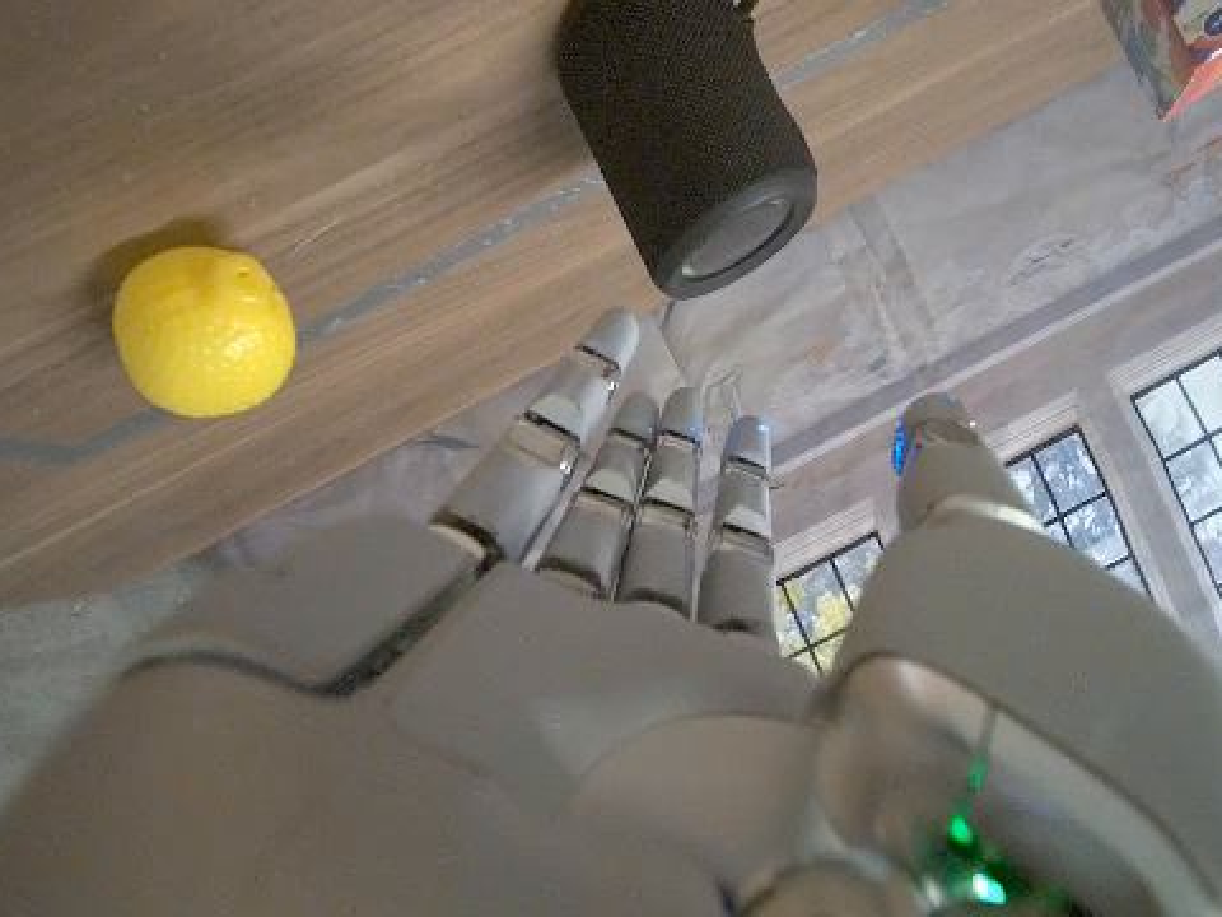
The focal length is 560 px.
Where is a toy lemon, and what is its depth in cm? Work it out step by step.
Position in the image: (204, 329)
Opposite edges: (202, 243), (202, 416)
Apparent size = 416 - 243 = 173 px
Real size ≈ 6.5 cm
Distance from the camera = focal length * real size / apparent size = 560 * 6.5 / 173 = 21.0 cm
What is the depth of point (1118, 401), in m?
0.576
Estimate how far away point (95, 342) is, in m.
0.248
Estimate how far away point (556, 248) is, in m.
0.373
